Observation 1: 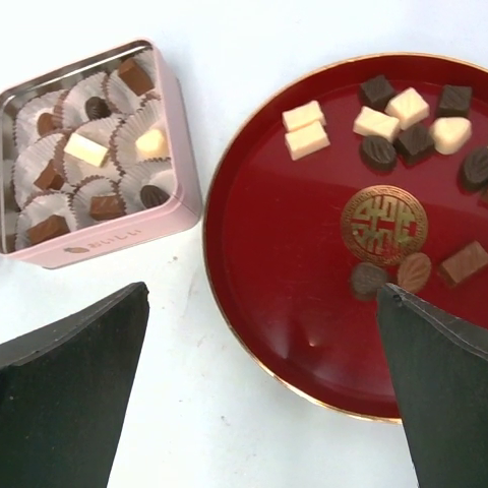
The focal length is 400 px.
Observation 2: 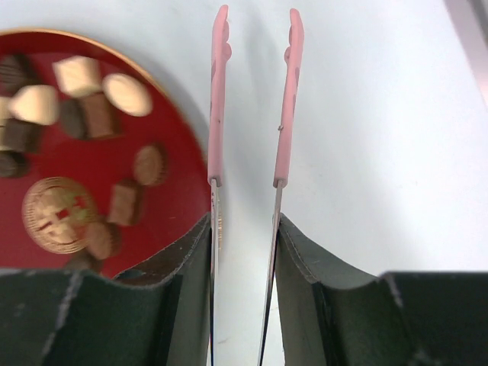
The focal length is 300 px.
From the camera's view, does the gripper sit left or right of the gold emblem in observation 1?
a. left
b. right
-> a. left
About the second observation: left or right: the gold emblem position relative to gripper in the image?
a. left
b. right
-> a. left
